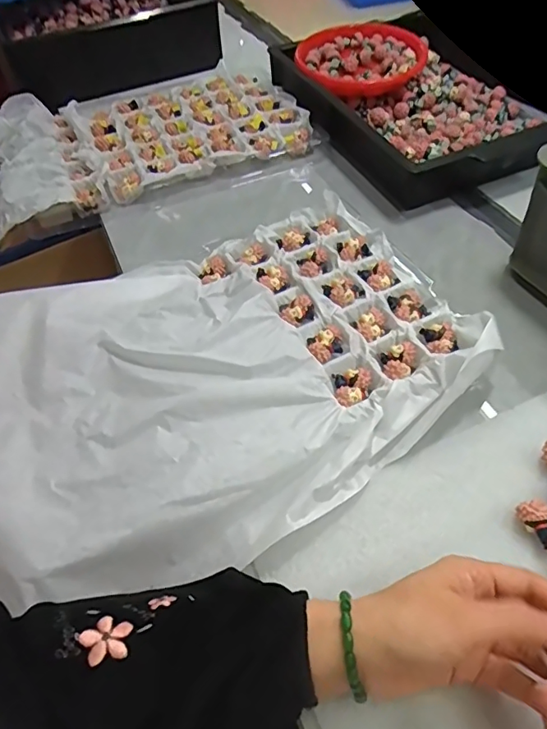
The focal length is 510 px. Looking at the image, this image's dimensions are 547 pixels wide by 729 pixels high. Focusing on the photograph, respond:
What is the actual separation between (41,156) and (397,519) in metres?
0.63

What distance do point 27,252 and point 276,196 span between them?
0.33 metres

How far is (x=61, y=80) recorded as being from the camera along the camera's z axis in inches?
30.50

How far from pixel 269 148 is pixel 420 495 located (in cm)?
49.1

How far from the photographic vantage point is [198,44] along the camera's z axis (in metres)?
0.84

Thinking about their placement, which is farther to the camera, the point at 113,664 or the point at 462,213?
the point at 462,213

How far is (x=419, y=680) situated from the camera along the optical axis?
270mm

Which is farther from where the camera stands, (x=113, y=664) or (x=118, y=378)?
(x=118, y=378)

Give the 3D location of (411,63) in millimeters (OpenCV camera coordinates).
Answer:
(194, -424, 716)

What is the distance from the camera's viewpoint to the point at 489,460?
386 millimetres

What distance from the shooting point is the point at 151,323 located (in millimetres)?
466

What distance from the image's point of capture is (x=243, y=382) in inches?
16.18

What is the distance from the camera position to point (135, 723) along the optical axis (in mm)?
256

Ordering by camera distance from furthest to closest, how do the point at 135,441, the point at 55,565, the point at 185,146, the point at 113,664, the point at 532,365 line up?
1. the point at 185,146
2. the point at 532,365
3. the point at 135,441
4. the point at 55,565
5. the point at 113,664

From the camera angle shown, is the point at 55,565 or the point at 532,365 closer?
the point at 55,565

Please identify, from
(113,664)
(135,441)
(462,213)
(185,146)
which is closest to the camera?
(113,664)

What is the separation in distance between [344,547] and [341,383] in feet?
0.43

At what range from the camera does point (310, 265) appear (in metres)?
0.49

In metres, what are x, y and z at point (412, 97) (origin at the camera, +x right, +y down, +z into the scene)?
(0.193, -0.371, 0.705)

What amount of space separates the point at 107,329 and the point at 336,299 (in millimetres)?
209

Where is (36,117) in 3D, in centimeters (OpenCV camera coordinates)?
(-32.9, -34.3, 70.6)

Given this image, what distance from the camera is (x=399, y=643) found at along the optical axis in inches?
9.92

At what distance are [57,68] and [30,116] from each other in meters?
0.13
